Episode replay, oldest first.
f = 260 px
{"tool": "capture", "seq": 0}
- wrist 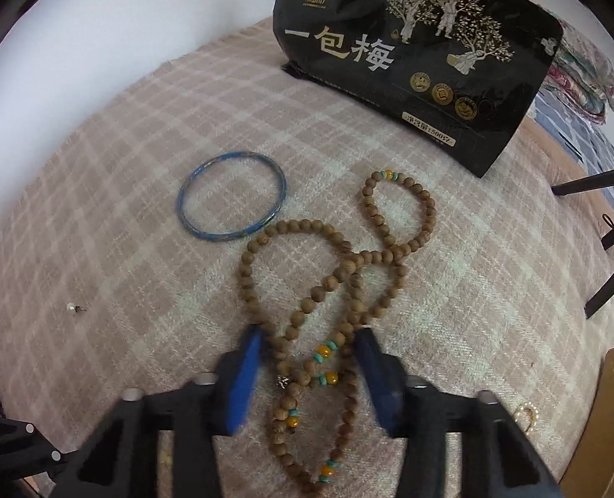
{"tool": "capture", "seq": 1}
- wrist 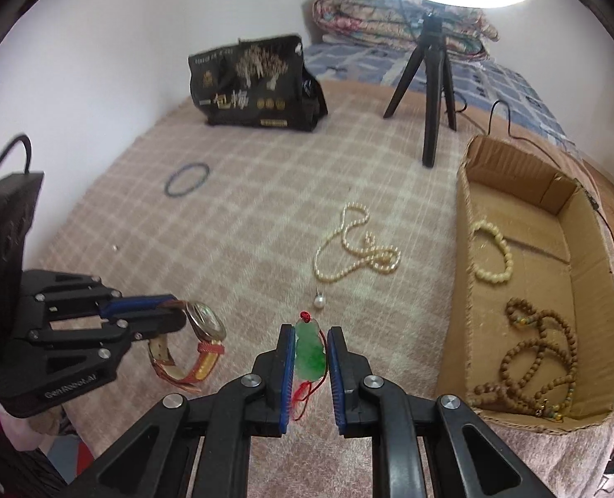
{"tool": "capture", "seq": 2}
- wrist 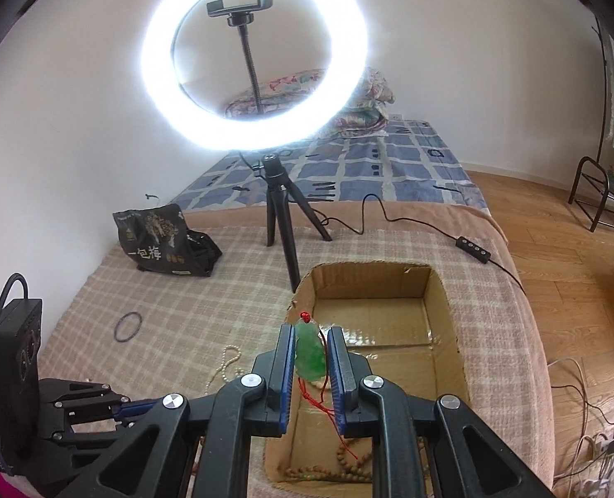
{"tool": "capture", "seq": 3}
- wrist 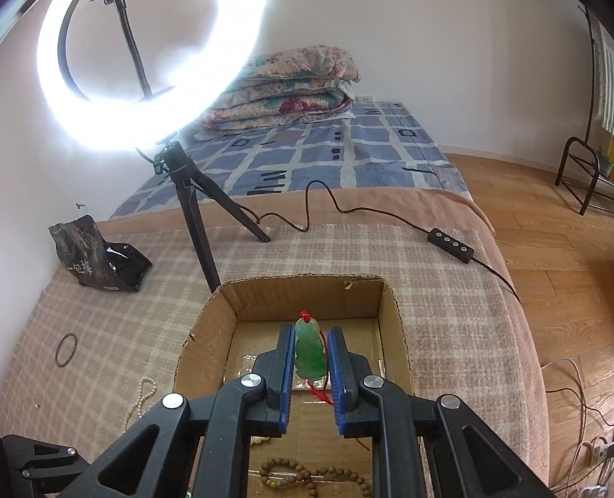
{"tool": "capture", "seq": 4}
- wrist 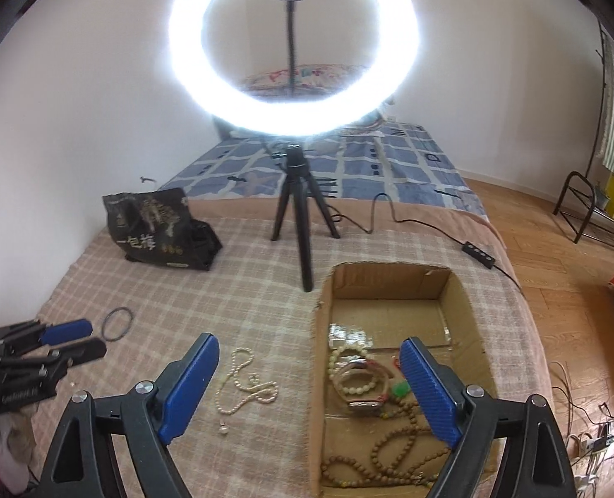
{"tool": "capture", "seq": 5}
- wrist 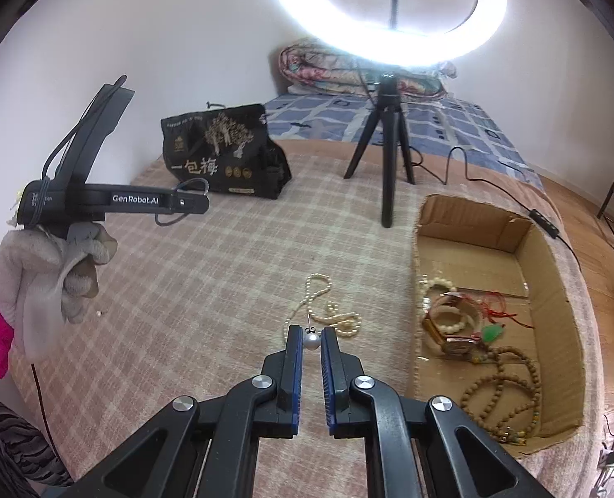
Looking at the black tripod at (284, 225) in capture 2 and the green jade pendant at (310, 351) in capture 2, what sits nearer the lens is the green jade pendant.
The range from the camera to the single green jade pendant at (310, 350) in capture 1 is 122 mm.
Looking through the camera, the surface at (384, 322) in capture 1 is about 179 mm away.
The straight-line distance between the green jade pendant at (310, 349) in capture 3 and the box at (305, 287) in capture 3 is 114 mm.
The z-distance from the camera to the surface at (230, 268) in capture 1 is 226 mm.
